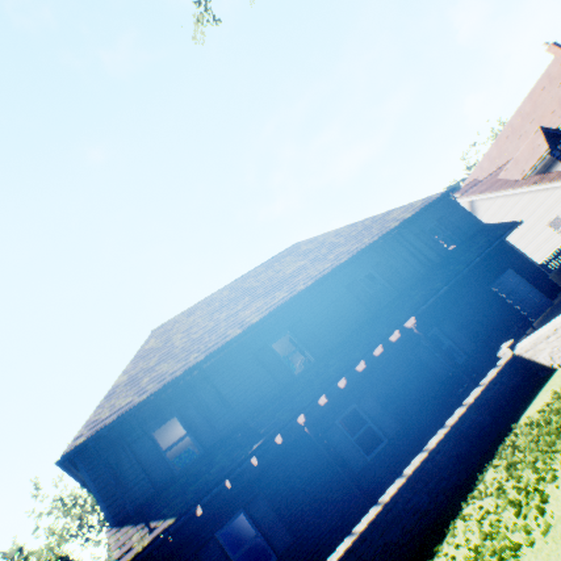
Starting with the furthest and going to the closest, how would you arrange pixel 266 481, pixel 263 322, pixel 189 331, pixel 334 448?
pixel 189 331 > pixel 263 322 > pixel 334 448 > pixel 266 481

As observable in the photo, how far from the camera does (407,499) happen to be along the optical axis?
28.9 feet

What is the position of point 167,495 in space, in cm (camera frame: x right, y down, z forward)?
(-322, 609, 1206)

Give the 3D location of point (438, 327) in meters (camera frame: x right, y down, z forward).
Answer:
(6.35, 1.90, 17.45)

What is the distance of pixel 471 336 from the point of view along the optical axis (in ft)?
57.5

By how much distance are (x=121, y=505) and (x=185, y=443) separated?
9.64m

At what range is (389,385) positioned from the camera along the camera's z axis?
51.5 ft

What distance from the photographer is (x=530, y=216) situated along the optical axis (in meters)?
27.6

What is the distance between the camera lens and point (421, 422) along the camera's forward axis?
1514 centimetres

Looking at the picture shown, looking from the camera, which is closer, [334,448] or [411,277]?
[334,448]

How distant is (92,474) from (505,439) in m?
11.0

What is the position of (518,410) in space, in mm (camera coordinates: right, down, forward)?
(5513, 3014, 10199)

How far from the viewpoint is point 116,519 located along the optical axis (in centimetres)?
1189

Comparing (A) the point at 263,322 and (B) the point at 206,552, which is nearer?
(B) the point at 206,552

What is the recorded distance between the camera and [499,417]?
1018cm

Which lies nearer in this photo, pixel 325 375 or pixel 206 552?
pixel 206 552

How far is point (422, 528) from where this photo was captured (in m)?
8.56

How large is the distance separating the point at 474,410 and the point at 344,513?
5.60 m

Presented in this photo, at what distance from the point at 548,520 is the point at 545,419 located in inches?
112

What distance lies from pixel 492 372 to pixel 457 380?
5041 mm

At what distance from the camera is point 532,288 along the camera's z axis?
742 inches

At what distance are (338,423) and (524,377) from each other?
6.04m

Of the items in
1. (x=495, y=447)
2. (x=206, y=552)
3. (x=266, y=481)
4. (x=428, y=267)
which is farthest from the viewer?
(x=428, y=267)
